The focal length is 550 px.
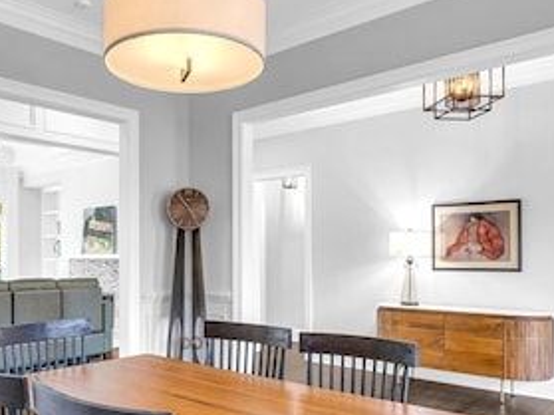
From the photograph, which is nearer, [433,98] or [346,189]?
[433,98]

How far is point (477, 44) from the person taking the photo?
123 inches

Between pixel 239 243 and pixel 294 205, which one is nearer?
pixel 239 243

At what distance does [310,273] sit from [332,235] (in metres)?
0.53

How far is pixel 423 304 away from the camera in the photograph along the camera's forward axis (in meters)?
5.57

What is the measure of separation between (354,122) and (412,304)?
206cm

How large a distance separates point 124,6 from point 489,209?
4.34 m

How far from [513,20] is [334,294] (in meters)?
3.80

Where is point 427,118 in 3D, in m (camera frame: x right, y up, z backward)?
(1.42, 0.84, -5.66)

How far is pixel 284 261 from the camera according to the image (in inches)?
297

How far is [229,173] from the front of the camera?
4.12 m

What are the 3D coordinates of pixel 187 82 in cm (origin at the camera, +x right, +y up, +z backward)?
(-33, 44, -200)

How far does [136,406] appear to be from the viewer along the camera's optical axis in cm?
176

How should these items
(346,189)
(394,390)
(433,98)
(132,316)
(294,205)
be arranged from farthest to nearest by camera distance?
(294,205) → (346,189) → (433,98) → (132,316) → (394,390)

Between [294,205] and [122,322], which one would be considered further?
[294,205]

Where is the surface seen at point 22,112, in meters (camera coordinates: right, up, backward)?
(-2.48, 0.91, -5.20)

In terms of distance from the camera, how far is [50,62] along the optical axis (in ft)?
11.6

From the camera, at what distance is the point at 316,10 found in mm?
3622

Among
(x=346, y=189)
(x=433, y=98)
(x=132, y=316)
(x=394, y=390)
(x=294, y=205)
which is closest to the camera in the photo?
(x=394, y=390)

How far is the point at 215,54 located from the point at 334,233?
4.56m

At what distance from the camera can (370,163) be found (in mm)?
6055

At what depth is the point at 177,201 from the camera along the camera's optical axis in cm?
410

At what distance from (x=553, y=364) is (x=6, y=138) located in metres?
5.32
